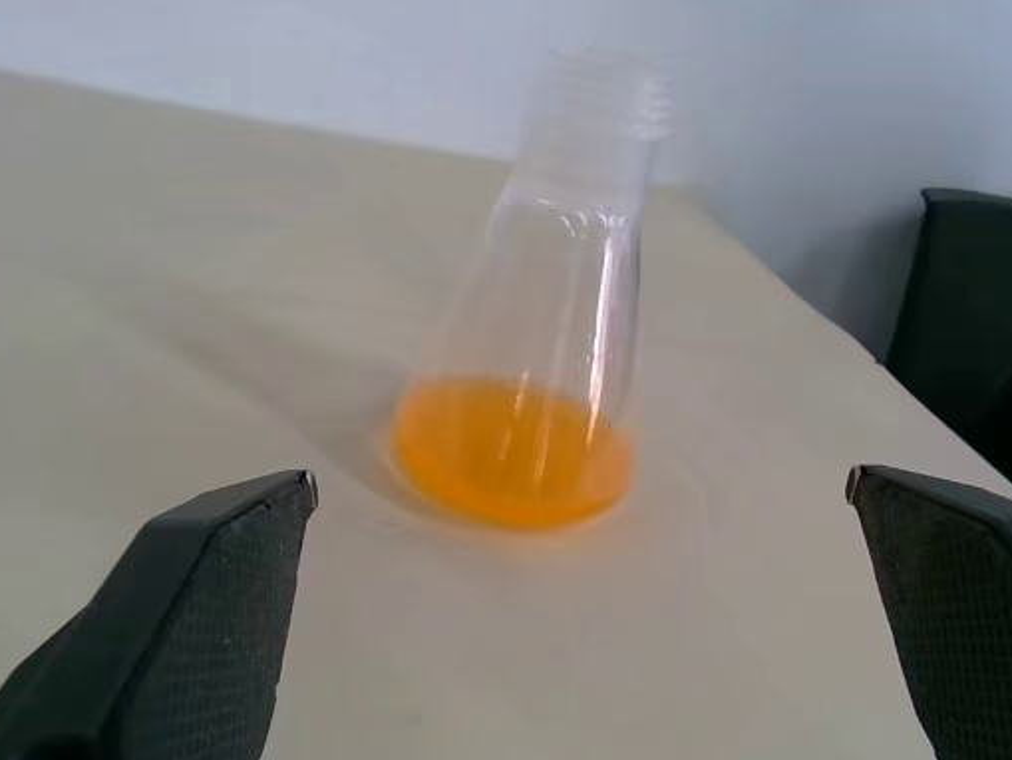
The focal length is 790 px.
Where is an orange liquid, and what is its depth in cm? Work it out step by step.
Location: (515, 474)
Endpoints: (397, 431), (631, 478)
Apparent size = √((631 - 397)² + (478 - 431)²) = 239 px
Actual size ≈ 10.1 cm
Depth = focal length × actual size / apparent size = 790 × 10.1 / 239 = 33.4 cm
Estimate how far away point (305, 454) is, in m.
0.319
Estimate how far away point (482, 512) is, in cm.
30.5
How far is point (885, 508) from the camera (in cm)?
9.5
